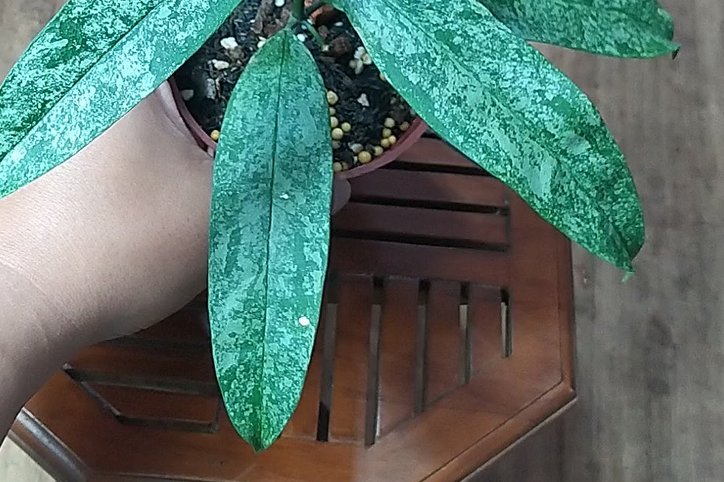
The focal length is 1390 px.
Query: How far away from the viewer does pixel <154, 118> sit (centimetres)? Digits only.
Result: 53.6
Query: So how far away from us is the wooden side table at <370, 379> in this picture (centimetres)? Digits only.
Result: 55.7
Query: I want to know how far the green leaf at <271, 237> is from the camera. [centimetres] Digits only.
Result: 44.2
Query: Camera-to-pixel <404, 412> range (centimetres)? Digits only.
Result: 54.5
